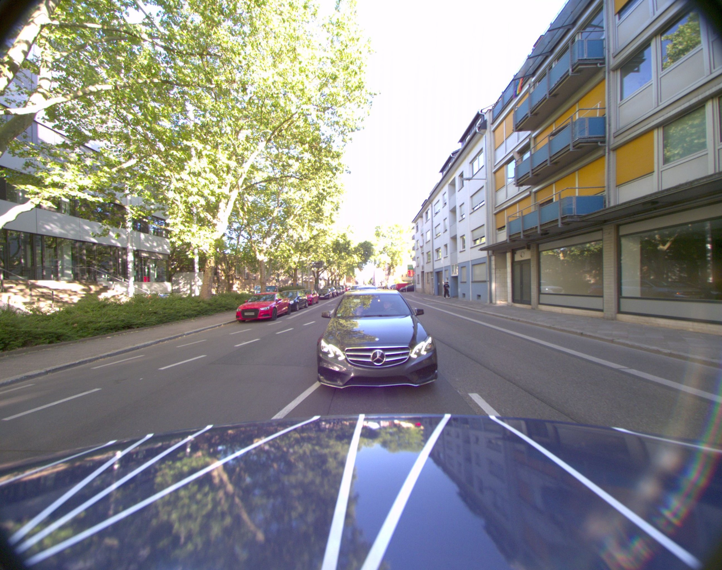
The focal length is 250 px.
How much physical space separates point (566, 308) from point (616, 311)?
7.51 feet

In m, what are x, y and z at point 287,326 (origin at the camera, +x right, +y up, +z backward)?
(-3.33, -1.70, -11.19)

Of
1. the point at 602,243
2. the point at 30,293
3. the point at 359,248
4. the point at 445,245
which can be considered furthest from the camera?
the point at 359,248

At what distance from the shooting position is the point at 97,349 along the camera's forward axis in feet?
24.3

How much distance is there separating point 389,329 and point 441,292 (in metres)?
28.3

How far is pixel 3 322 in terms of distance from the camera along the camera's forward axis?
6.44m

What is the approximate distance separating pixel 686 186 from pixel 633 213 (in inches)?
43.9

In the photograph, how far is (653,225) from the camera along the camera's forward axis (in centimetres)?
767

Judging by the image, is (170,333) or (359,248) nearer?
(170,333)

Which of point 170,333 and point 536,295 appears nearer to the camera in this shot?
point 170,333

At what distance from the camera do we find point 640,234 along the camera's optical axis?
8066mm

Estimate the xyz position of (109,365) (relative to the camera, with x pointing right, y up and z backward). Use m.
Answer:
(-6.28, -1.92, -6.30)

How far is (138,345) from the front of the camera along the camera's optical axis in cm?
797

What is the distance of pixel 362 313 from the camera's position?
583 cm

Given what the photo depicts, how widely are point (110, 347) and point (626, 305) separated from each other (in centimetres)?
1653

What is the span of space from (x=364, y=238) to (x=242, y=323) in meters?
43.3

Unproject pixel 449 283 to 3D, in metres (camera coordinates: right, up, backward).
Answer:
(9.10, 0.48, -26.40)

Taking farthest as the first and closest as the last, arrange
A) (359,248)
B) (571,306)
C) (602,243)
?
(359,248) > (571,306) > (602,243)

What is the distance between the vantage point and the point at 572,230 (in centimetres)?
1007

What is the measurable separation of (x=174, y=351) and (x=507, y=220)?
17.5m

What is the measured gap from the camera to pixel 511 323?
11024 mm

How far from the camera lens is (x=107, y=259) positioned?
26863mm

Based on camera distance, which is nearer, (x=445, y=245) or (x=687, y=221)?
(x=687, y=221)
